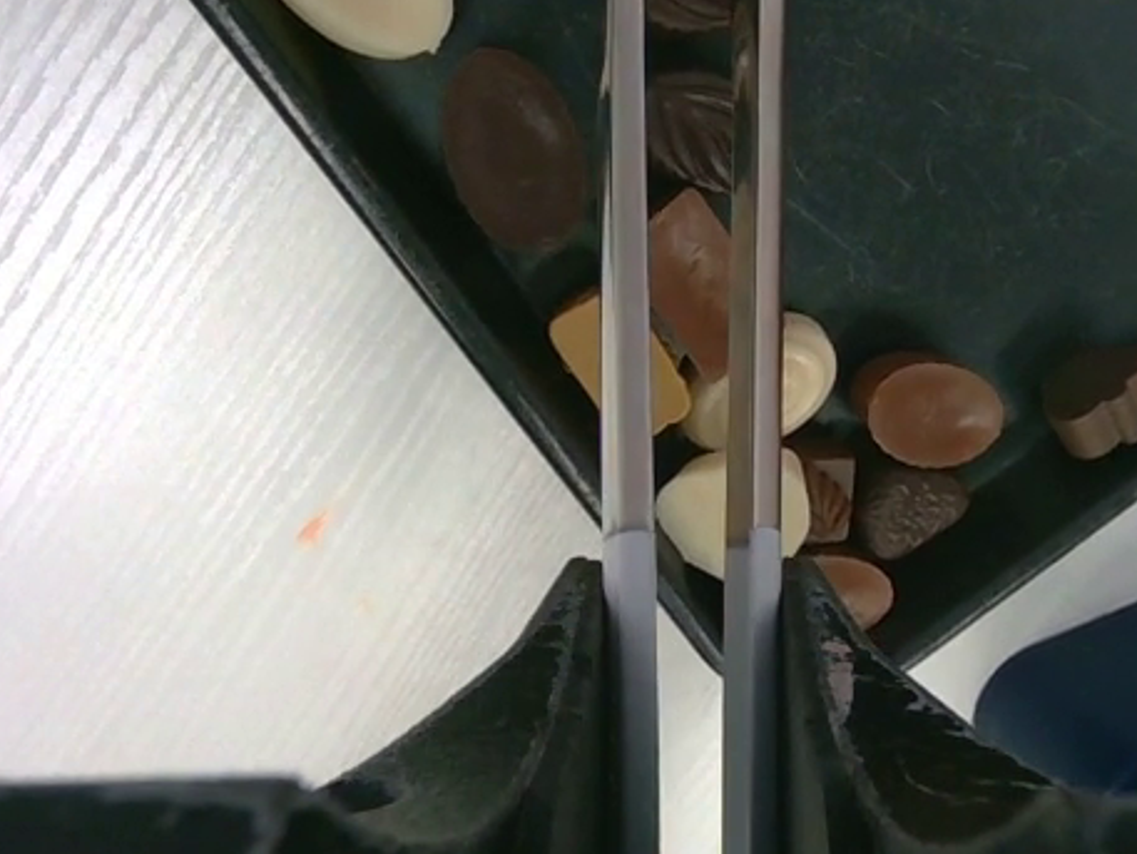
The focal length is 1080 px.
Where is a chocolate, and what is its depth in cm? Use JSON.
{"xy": [508, 133], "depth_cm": 19.5}
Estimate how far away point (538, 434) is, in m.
0.21
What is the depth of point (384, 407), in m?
0.22
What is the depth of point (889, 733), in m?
0.09
